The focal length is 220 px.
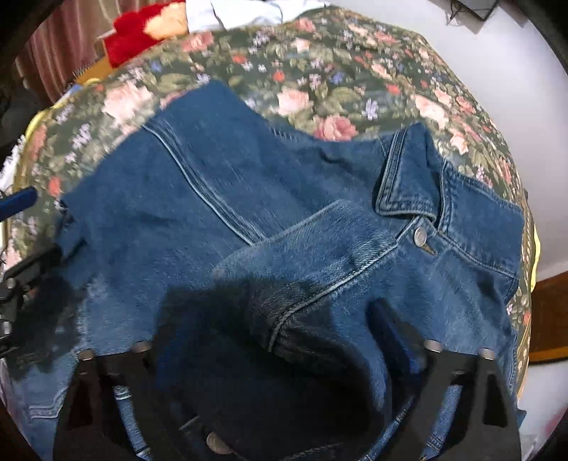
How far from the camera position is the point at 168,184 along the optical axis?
14.2 centimetres

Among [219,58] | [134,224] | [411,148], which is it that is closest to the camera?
[134,224]

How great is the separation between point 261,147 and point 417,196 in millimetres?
138

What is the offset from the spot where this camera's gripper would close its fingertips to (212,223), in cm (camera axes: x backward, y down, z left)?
(-1.3, -4.7, 5.1)

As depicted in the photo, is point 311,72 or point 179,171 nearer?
point 179,171

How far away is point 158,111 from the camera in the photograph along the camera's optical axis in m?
0.15

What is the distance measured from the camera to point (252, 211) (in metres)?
0.15

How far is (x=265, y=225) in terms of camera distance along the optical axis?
14.5cm

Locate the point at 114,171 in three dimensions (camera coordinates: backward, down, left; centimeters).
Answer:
(-13.0, -5.5, 13.9)

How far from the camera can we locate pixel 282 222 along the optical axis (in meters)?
0.15

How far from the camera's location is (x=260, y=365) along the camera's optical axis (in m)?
0.10

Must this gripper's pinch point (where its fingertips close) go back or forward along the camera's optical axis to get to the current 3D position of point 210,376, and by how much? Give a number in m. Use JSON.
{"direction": "back", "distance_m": 0.037}

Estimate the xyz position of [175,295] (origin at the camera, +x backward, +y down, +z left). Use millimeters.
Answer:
(-126, 37, 72)

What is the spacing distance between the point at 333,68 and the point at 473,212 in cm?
24.3

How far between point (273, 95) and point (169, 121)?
0.14 meters

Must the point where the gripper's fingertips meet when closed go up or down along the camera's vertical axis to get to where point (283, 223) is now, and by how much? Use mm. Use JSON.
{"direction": "up", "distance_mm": 47}

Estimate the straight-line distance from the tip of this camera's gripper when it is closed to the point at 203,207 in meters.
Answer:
0.09

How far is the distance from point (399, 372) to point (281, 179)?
0.15m

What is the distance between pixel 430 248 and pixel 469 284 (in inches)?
2.03

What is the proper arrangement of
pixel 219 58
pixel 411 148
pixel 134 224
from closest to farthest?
pixel 134 224 → pixel 411 148 → pixel 219 58

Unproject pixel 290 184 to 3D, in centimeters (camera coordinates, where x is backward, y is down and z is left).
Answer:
(-16.2, -4.2, -0.3)

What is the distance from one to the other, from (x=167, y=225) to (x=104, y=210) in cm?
6.3

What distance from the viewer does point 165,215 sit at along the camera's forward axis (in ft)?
0.45

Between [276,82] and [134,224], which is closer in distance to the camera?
[134,224]

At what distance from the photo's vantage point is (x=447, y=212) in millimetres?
158

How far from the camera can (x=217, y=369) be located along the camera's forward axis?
0.10m

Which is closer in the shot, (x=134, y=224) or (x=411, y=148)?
(x=134, y=224)
